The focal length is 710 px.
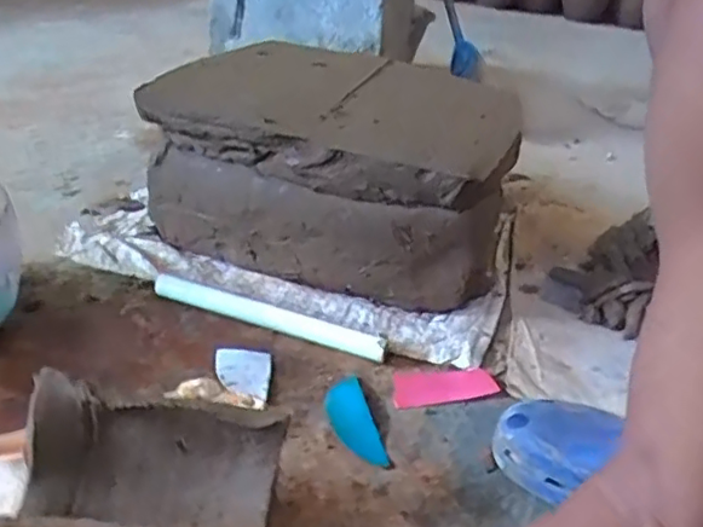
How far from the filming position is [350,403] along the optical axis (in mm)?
656

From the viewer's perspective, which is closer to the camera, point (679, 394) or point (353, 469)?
point (679, 394)

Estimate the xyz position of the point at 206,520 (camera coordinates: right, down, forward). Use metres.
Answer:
(-0.098, 0.174, 0.476)

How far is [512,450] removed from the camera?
0.589 m

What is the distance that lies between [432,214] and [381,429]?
22.4cm

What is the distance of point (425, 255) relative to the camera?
75.9 centimetres

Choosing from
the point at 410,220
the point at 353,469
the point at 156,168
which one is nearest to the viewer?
the point at 353,469

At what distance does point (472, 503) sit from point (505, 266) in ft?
1.386

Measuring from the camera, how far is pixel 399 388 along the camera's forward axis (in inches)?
26.99

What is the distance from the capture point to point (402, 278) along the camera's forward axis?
30.90 inches

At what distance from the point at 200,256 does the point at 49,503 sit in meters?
0.421

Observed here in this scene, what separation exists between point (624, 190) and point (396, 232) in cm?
96.2

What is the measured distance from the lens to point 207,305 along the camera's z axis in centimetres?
77.1

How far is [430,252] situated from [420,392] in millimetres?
155

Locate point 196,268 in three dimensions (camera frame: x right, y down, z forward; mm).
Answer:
(-180, 6, 821)

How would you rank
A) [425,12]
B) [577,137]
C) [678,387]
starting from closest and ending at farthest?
1. [678,387]
2. [577,137]
3. [425,12]

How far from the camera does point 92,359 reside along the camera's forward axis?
666mm

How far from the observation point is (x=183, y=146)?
31.64 inches

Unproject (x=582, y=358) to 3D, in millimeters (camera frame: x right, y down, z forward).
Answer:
(251, 103, 765)

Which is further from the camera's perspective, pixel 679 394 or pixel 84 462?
pixel 84 462

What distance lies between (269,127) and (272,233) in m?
0.125

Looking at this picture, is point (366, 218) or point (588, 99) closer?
point (366, 218)

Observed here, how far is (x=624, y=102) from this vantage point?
5.359 ft
